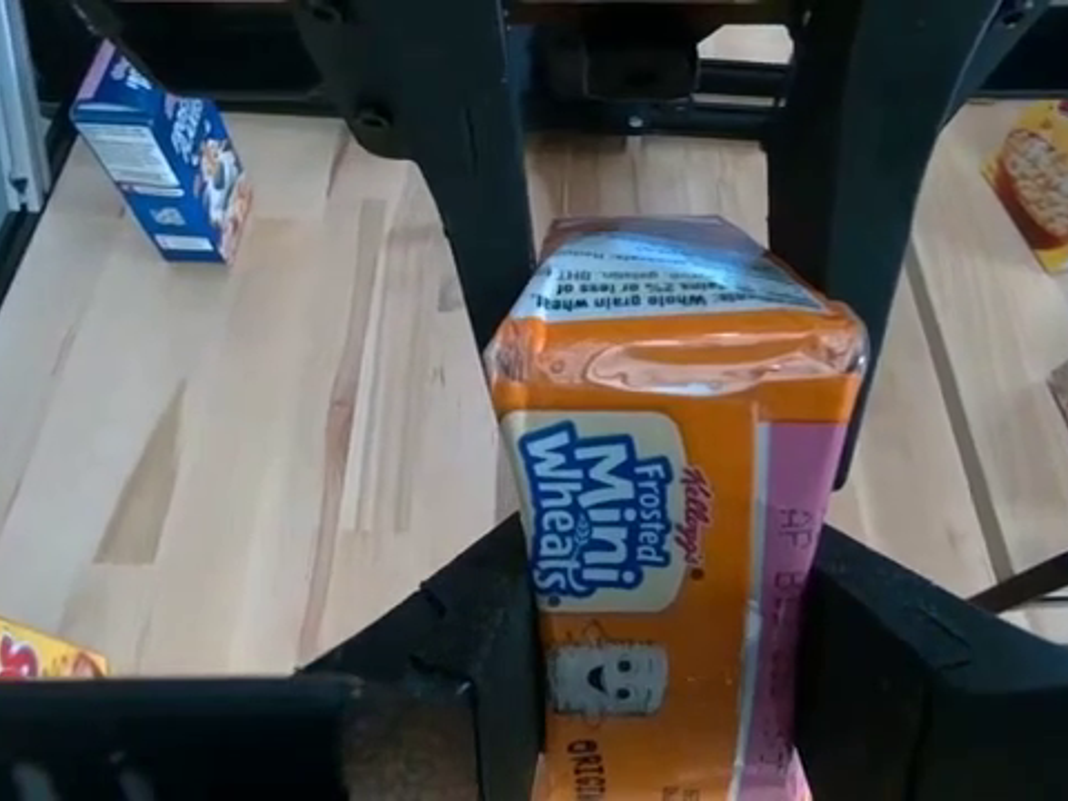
<question>Which is nearer to the camera, would you say: the orange box at 677,359 or the blue cereal box at 152,132? Answer in JSON.</question>
<answer>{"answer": "orange box"}</answer>
<question>How wide must the gripper open to fit around the blue cereal box at 152,132 (inches)? Answer in JSON.</question>
<answer>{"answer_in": 2.9}</answer>
<question>How long would a straight line from the blue cereal box at 152,132 to the orange box at 677,359 be (inches)? Answer in JSON.</question>
<answer>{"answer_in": 16.7}</answer>
